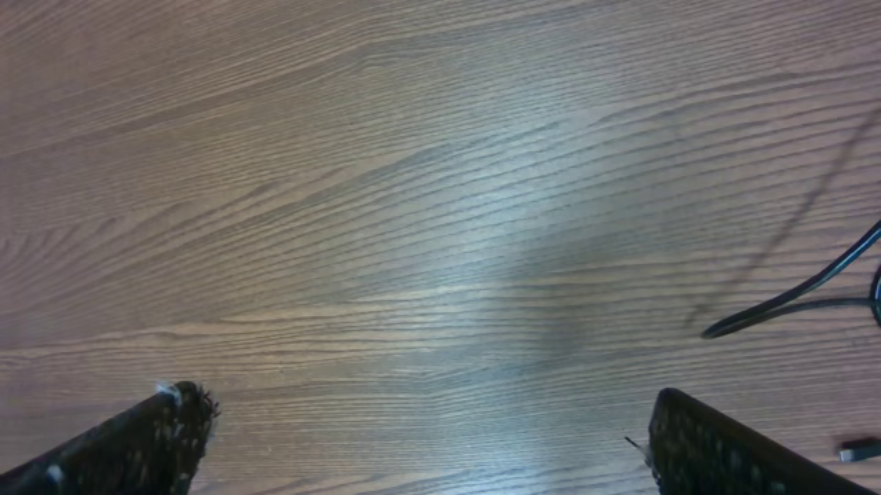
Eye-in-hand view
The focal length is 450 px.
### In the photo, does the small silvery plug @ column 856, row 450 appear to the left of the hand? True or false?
false

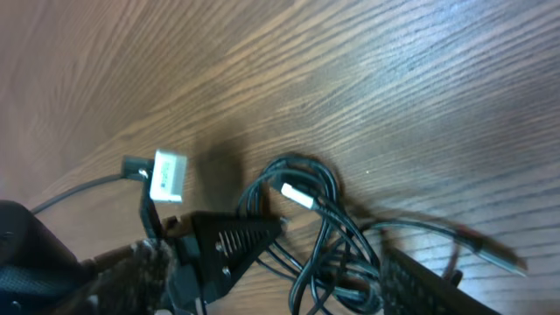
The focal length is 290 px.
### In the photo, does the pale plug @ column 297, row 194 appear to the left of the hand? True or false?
false

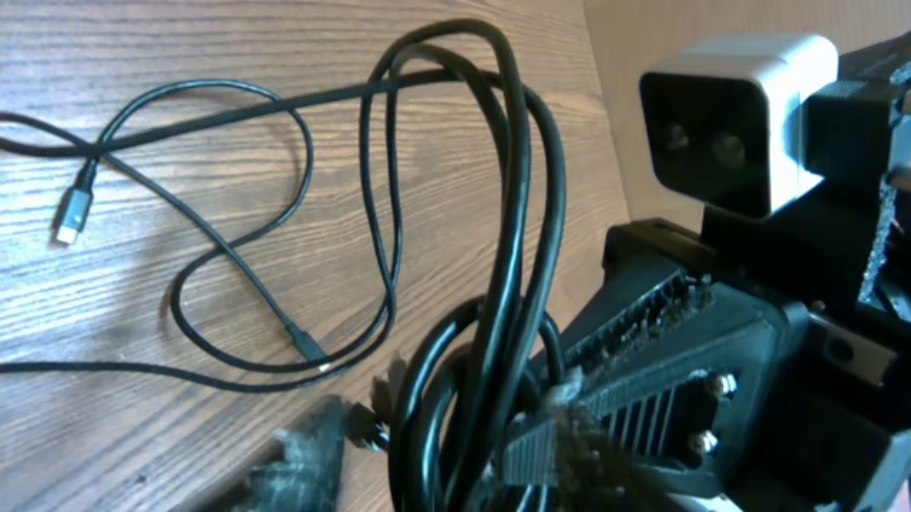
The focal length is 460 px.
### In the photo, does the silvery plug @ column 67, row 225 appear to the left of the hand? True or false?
true

